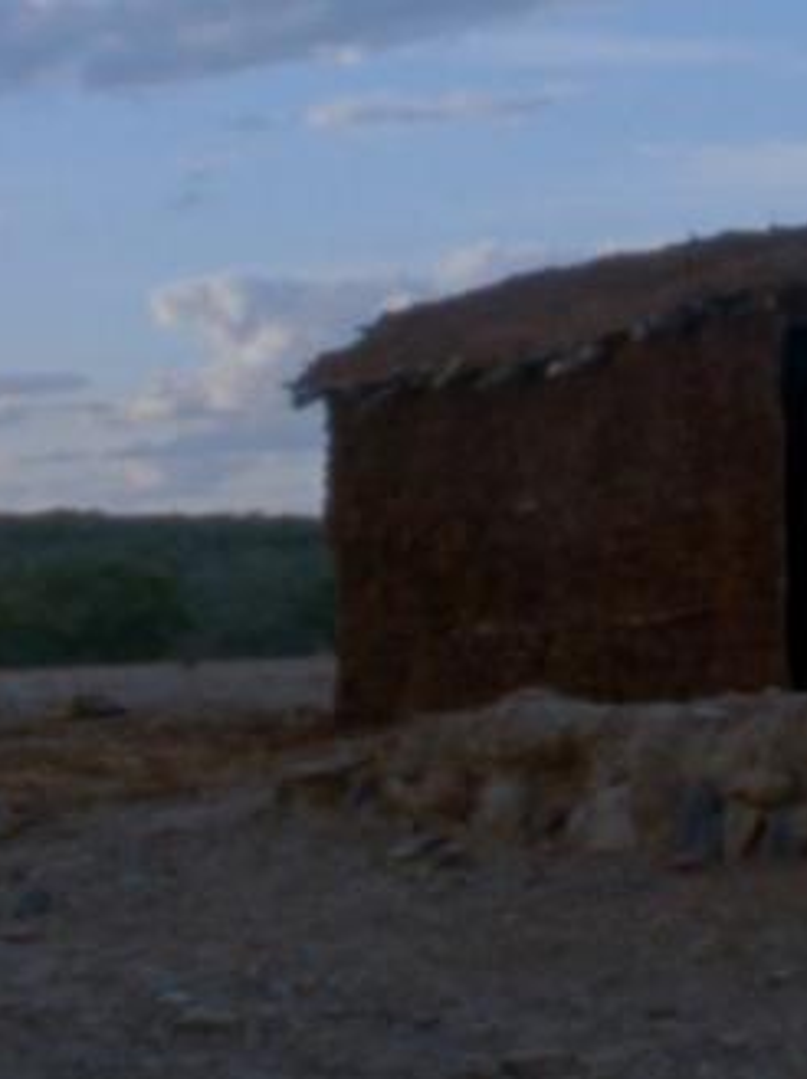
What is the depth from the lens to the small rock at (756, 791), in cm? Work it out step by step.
Edge pixels: (728, 782), (795, 793)
Physical span parallel to the image plane ≈ 22.7 cm
Span in the image = √((795 − 728)² + (793 − 782)²) = 68 px
Focal length ≈ 3910 px
Depth = focal length × physical span / span in the image = 3910 × 22.7 / 68 = 1305.2 cm
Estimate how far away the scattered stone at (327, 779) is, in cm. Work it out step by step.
Edge pixels: (272, 792), (361, 776)
Physical span parallel to the image plane ≈ 34.5 cm
Span in the image = √((361 − 272)² + (792 − 776)²) = 90 px
Depth = focal length × physical span / span in the image = 3910 × 34.5 / 90 = 1498.8 cm
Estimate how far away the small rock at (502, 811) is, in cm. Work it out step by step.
Edge pixels: (500, 775), (500, 838)
Physical span parallel to the image plane ≈ 22.3 cm
Span in the image = 838 − 775 = 63 px
Depth = focal length × physical span / span in the image = 3910 × 22.3 / 63 = 1384.0 cm
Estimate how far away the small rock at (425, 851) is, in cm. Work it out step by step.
Edge pixels: (391, 849), (470, 856)
Physical span parallel to the image plane ≈ 28.4 cm
Span in the image = √((470 − 391)² + (856 − 849)²) = 79 px
Depth = focal length × physical span / span in the image = 3910 × 28.4 / 79 = 1405.6 cm
